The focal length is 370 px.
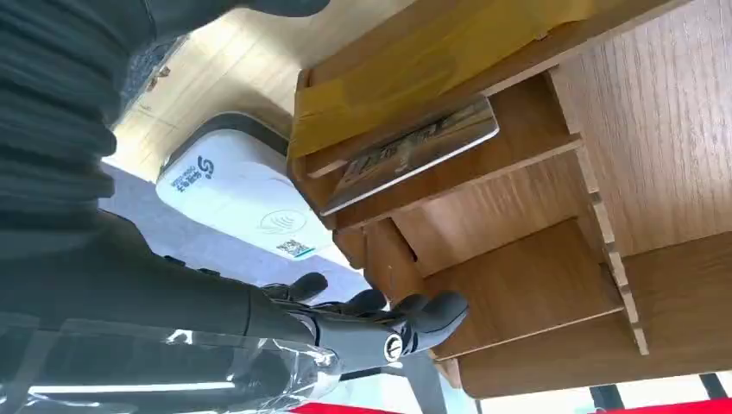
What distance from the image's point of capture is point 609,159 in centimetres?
16.9

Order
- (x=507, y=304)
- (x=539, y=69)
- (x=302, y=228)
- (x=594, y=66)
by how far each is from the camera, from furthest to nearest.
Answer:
(x=302, y=228) → (x=507, y=304) → (x=594, y=66) → (x=539, y=69)

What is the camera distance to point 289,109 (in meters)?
0.208

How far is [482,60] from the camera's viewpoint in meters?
0.120

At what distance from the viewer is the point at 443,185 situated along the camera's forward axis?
0.456ft

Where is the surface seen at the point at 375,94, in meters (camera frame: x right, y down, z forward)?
(0.004, -0.045, 0.145)

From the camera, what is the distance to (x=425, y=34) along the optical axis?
14.5 cm

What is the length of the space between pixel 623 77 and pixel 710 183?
0.231 ft

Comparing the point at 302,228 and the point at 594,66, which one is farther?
the point at 302,228

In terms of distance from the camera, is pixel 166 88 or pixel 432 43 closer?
pixel 432 43

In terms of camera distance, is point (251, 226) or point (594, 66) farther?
point (251, 226)

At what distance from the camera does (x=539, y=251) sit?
195 mm

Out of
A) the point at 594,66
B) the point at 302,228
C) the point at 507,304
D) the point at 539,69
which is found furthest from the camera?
the point at 302,228

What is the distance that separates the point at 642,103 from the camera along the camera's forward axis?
0.152 meters

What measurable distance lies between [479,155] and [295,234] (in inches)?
6.34

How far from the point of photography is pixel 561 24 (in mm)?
109

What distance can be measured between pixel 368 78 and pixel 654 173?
13.8 cm

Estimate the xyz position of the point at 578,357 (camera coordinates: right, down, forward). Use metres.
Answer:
(0.109, 0.076, 0.191)

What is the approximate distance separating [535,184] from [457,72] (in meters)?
0.084

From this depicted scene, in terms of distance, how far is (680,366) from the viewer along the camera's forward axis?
16.6cm

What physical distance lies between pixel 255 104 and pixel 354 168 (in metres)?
0.101

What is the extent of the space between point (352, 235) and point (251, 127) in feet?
0.270

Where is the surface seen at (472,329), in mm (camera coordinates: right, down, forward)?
(57, 65, 201)
